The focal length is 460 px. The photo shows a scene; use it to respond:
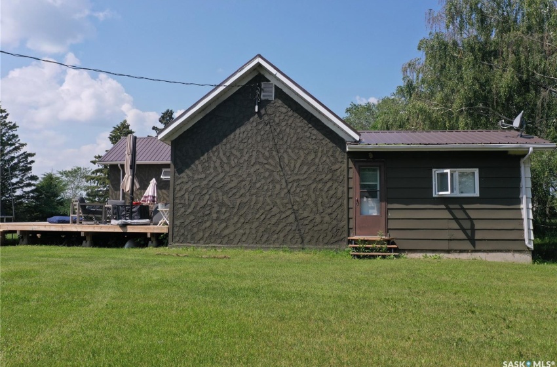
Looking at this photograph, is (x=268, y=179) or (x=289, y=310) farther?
(x=268, y=179)

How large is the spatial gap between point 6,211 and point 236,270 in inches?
1409

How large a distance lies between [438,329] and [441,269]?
14.2 ft

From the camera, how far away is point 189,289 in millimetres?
6359

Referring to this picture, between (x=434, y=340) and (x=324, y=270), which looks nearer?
(x=434, y=340)

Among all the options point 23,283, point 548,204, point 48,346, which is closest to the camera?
point 48,346

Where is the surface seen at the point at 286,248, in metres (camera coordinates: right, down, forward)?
(0.19, 1.62, 11.38)

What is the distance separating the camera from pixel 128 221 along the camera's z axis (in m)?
12.5

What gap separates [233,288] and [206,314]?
1.45 metres

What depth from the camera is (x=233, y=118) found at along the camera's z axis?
39.1 ft

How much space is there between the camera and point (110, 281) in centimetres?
689

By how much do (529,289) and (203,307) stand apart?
16.2 feet

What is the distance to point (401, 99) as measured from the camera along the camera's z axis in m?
30.7

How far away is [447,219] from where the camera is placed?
10945 millimetres

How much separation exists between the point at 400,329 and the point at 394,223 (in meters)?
6.62

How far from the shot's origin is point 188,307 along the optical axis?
17.6ft

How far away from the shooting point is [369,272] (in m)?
8.16

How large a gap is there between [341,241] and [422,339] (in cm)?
691

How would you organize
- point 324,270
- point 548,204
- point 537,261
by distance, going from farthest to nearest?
point 548,204, point 537,261, point 324,270

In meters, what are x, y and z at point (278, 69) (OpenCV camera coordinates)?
(0.01, -2.88, 11.53)

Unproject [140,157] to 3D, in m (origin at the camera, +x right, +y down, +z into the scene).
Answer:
(-5.89, -1.11, 19.53)

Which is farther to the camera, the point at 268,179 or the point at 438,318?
the point at 268,179

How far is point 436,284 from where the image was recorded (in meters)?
7.13
